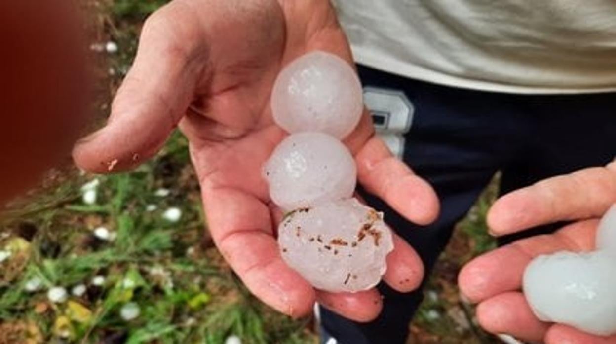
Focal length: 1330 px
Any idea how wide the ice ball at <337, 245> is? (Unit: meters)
About 0.05 meters
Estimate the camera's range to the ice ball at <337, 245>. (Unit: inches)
About 24 inches
